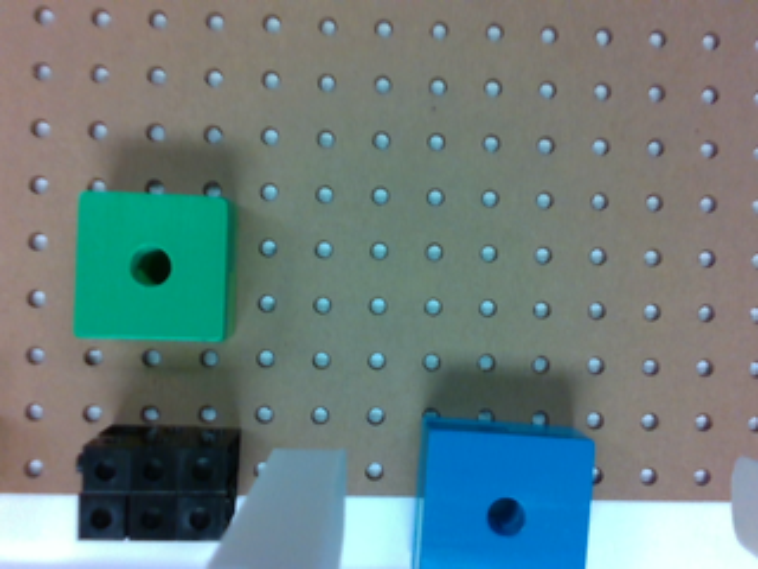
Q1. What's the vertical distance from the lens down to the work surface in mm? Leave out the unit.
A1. 334

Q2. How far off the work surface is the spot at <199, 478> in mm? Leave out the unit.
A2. 38

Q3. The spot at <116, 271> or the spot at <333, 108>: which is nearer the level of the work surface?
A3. spot at <333, 108>

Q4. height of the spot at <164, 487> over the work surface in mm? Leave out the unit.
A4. 39

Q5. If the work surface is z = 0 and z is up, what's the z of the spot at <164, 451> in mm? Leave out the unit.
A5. 38

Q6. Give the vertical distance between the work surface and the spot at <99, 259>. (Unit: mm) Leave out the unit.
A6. 30

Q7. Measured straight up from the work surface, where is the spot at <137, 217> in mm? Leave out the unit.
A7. 31

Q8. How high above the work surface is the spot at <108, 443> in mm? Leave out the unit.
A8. 33

